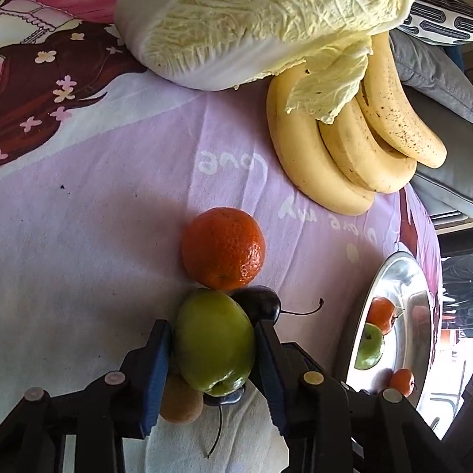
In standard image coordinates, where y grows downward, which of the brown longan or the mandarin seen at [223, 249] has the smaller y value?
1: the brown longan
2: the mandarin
2
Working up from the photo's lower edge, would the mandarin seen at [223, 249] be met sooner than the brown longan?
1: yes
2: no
2
